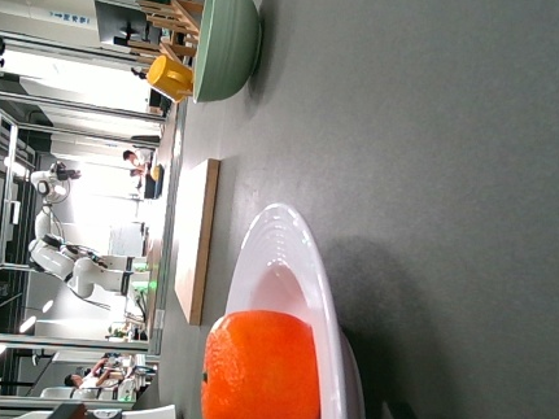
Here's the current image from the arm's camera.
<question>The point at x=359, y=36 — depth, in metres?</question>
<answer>In this image, the depth of the point at x=359, y=36 is roughly 0.273 metres.</answer>
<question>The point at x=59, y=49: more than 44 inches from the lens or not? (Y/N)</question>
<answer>Y</answer>
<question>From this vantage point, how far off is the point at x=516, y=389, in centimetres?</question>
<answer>The z-distance from the camera to the point at x=516, y=389 is 13.3 centimetres.</answer>
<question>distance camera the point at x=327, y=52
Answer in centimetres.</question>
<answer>The camera sees the point at x=327, y=52 at a depth of 31.8 centimetres.</answer>
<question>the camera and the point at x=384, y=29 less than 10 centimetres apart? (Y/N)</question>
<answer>N</answer>
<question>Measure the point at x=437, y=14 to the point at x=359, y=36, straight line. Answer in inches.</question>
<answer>A string stretched from the point at x=437, y=14 to the point at x=359, y=36 would measure 3.0 inches.</answer>
